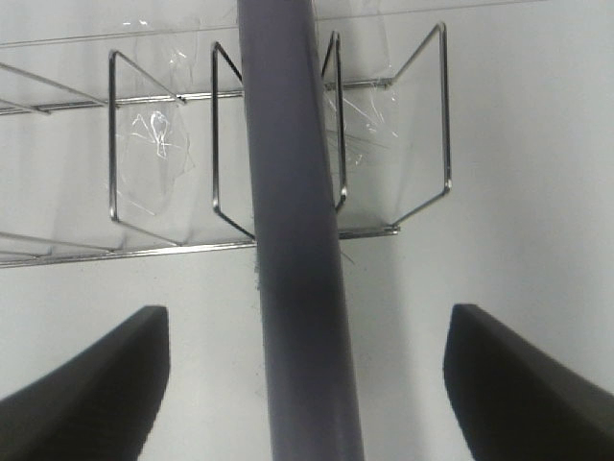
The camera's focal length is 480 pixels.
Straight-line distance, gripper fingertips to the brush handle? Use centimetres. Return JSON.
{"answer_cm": 4.5}

